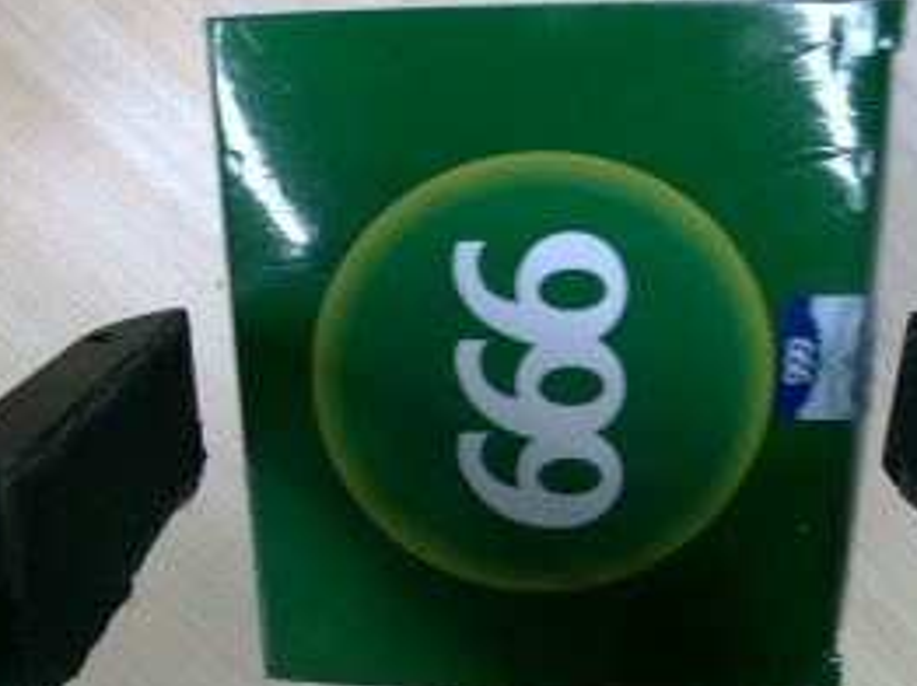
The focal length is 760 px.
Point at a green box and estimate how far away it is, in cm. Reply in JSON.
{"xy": [551, 190], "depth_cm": 8.5}
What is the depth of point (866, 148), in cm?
8.2
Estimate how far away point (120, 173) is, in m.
0.164
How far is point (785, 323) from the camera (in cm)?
8.7
